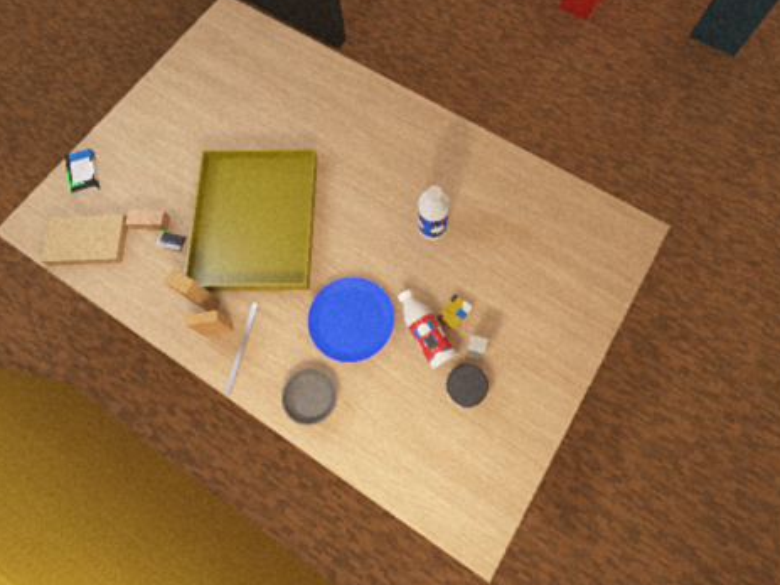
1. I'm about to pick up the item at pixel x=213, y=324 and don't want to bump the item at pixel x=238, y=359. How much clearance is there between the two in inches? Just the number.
1.0
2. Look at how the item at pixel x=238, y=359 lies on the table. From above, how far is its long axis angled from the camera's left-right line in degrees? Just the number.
77
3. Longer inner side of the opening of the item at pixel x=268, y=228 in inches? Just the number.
12.7
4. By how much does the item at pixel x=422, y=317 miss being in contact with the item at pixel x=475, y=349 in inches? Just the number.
0.7
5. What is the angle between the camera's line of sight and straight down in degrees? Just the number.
16
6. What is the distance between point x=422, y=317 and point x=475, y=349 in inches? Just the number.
5.0
